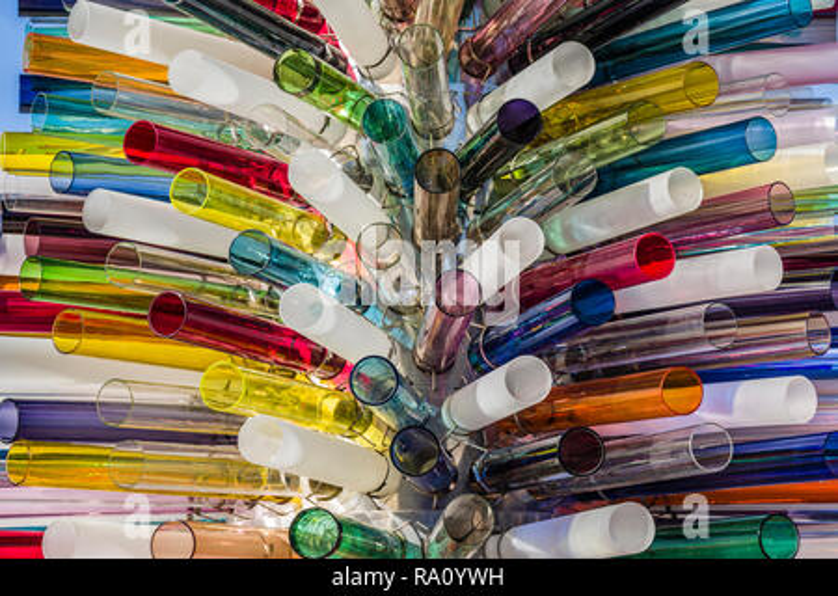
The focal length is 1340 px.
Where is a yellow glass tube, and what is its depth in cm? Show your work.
Position in the image: (291, 403)
Opposite edges: (202, 379), (390, 431)
Size in pixels = sqrt((390 - 202)^2 + (431 - 379)^2) = 195 px
Real size: about 26.9 cm
Distance = focal length * real size / size in pixels = 1340 * 26.9 / 195 = 184.9 cm
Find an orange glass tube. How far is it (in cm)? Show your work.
Position in the image: (608, 403)
Opposite edges: (486, 431), (701, 384)
Size in pixels = sqrt((701 - 486)^2 + (431 - 384)^2) = 220 px
Real size: about 29.7 cm
Distance = focal length * real size / size in pixels = 1340 * 29.7 / 220 = 180.9 cm
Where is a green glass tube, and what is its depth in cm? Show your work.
Position in the image: (729, 541)
Opposite edges: (628, 557), (797, 535)
Size in pixels = sqrt((797 - 628)^2 + (557 - 535)^2) = 170 px
Real size: about 22.5 cm
Distance = focal length * real size / size in pixels = 1340 * 22.5 / 170 = 177.4 cm
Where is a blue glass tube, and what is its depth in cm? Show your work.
Position in the image: (695, 153)
Opposite edges: (598, 177), (775, 133)
Size in pixels = sqrt((775 - 598)^2 + (177 - 133)^2) = 182 px
Real size: about 25.8 cm
Distance = focal length * real size / size in pixels = 1340 * 25.8 / 182 = 190.0 cm
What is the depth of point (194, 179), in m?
1.90
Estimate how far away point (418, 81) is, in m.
1.86
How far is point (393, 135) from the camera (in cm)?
185.2
